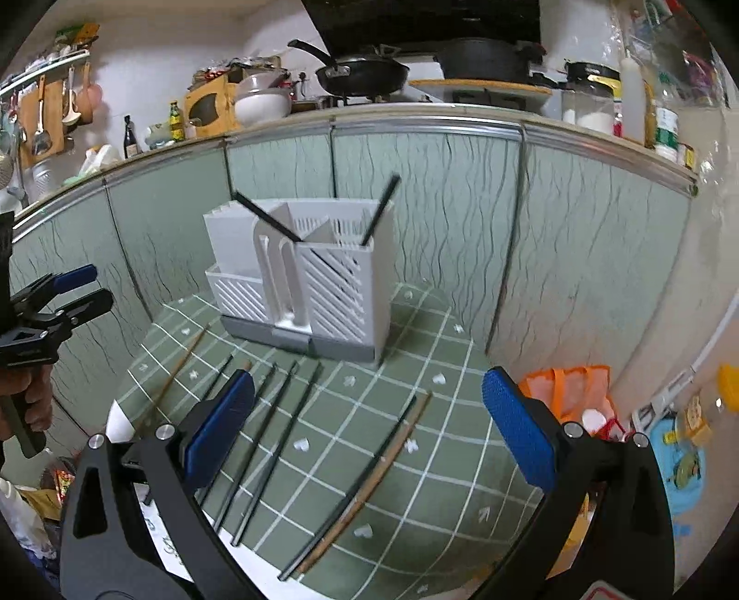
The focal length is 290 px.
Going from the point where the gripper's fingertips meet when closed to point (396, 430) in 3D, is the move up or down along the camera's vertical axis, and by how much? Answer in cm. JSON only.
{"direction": "down", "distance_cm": 10.3}

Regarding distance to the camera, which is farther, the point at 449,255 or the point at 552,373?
the point at 449,255

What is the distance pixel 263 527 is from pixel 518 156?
0.678 m

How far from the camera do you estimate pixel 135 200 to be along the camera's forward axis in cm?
57.5

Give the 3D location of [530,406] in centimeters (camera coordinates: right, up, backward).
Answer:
(5.5, -3.8, -7.9)

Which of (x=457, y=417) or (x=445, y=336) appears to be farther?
(x=445, y=336)

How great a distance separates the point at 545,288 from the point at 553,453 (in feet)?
1.983

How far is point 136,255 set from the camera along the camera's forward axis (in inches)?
24.55

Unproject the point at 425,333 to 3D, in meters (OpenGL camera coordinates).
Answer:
(0.084, -0.054, -0.397)

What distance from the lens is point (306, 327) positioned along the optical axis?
34.5 centimetres

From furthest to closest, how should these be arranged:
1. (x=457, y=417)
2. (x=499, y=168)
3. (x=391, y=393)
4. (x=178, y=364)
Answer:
1. (x=499, y=168)
2. (x=178, y=364)
3. (x=391, y=393)
4. (x=457, y=417)

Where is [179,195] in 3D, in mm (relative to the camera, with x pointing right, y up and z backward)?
(-585, 310, -710)

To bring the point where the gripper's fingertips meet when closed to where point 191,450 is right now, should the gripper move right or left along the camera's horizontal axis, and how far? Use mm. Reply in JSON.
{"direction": "left", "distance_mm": 50}

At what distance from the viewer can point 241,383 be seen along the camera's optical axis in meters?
0.098

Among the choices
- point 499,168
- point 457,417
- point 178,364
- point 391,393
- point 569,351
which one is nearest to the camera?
point 457,417

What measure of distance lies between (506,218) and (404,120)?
303mm

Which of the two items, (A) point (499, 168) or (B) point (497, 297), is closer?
(A) point (499, 168)

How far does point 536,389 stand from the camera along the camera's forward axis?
499 millimetres

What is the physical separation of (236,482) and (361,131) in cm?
68.7

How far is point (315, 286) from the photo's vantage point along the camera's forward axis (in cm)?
29.5

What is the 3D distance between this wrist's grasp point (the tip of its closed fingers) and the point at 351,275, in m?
0.155

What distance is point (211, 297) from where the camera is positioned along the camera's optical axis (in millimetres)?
484

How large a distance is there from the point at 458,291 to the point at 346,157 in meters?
0.432

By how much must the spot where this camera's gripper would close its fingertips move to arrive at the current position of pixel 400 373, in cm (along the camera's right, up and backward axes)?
(4.1, -6.0, -20.8)

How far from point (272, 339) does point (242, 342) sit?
2.35 inches

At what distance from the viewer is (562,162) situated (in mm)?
405

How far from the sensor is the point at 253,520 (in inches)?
7.14
